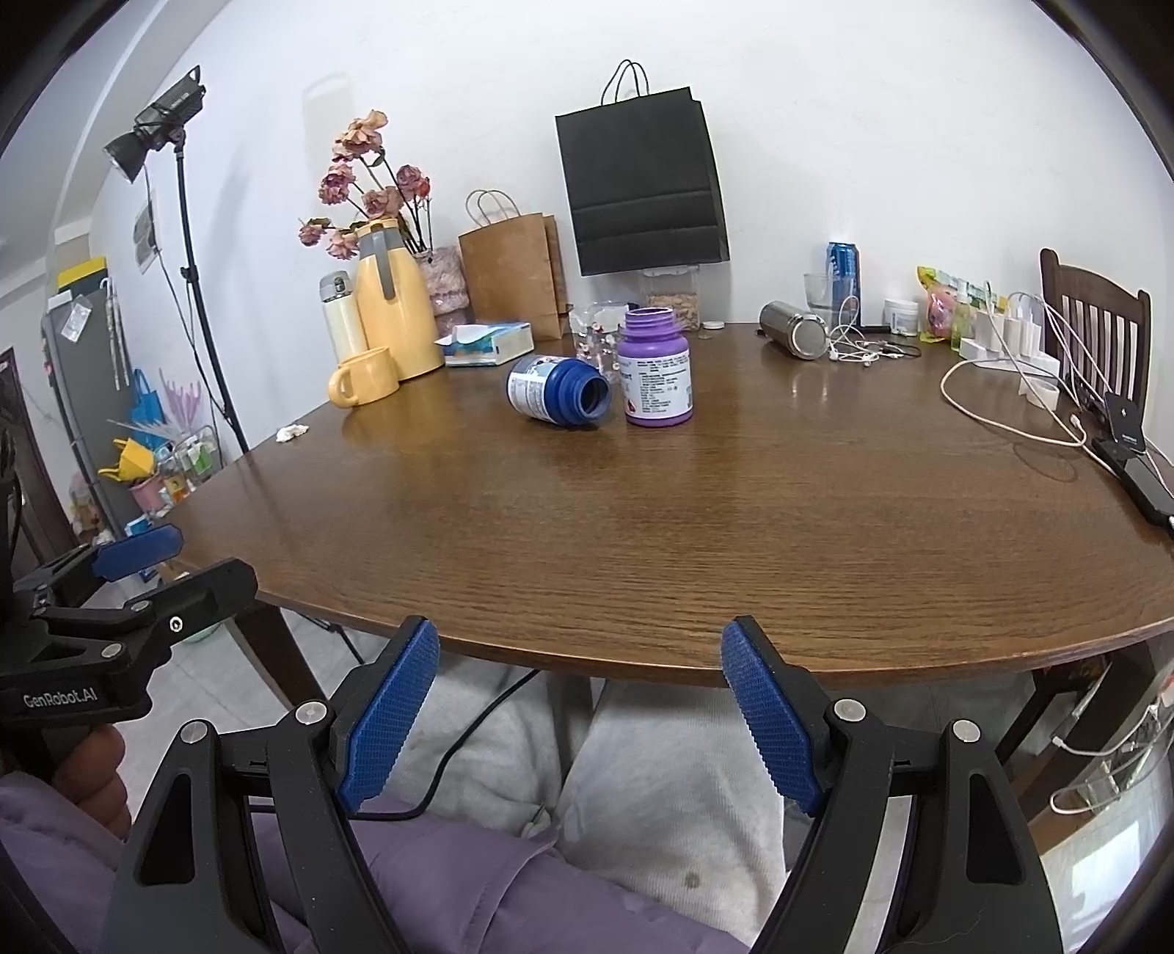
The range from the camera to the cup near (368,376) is 65 cm.
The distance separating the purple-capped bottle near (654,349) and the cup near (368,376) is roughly 50 cm.
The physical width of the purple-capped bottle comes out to 6 cm.
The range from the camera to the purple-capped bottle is 35 cm.
